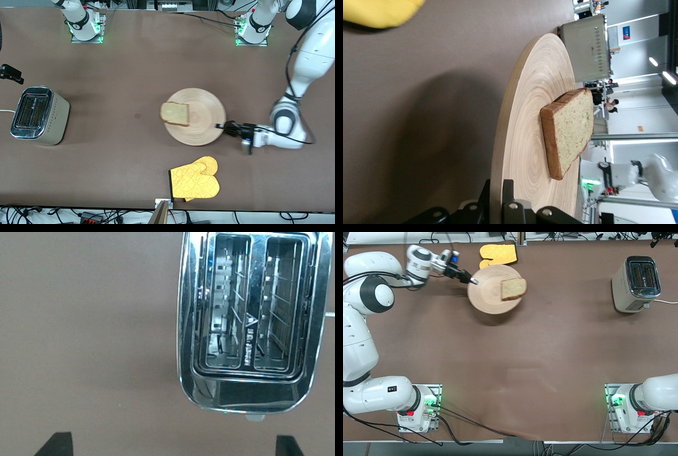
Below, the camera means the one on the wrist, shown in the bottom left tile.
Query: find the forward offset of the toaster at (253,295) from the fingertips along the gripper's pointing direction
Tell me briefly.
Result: Around 204mm forward.
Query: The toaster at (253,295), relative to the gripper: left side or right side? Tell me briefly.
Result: Right, as far as I can tell.
